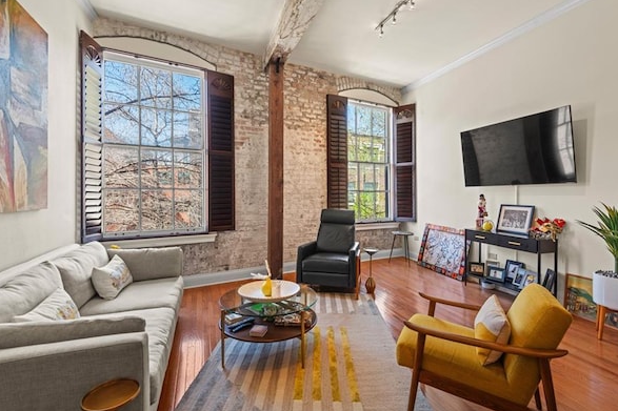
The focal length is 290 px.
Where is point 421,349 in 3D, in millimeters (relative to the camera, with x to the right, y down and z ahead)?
(616, 787, 1594)

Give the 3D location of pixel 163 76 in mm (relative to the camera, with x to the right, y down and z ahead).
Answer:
(-1918, -1713, 3788)

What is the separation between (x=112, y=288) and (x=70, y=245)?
823 millimetres

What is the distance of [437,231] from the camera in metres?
4.96

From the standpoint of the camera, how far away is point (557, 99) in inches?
129

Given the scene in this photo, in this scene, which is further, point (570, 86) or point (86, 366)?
point (570, 86)

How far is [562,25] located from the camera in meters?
3.19

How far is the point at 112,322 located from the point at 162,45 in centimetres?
356

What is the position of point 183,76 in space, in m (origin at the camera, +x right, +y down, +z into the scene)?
(-1.71, -1.77, 3.92)

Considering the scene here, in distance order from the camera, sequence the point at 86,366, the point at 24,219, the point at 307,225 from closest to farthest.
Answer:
the point at 86,366, the point at 24,219, the point at 307,225

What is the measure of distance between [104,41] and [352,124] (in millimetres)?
3795

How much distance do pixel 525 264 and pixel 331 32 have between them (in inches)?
153

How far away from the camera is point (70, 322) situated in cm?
136

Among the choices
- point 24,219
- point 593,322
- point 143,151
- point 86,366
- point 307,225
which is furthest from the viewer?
point 307,225

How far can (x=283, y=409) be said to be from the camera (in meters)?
1.75

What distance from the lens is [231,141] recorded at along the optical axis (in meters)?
4.12

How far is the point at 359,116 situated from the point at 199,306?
4.18 m

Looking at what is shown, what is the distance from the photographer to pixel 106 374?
1260 mm

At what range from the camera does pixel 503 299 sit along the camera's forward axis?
3.67m

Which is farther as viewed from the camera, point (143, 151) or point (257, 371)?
point (143, 151)

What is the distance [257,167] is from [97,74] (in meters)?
2.16

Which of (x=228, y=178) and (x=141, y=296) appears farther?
(x=228, y=178)

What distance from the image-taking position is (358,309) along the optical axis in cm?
321
